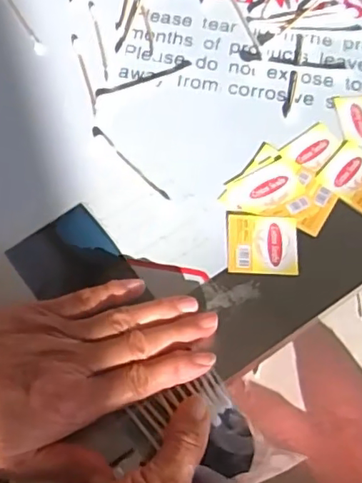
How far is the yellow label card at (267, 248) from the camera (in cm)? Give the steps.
Edge pixels: (226, 244), (297, 244)
True size ≈ 4.5 cm
Apparent size = 297 − 226 = 71 px
Focal length ≈ 560 px
Depth = focal length × true size ÷ apparent size = 560 × 4.5 ÷ 71 = 35.5 cm
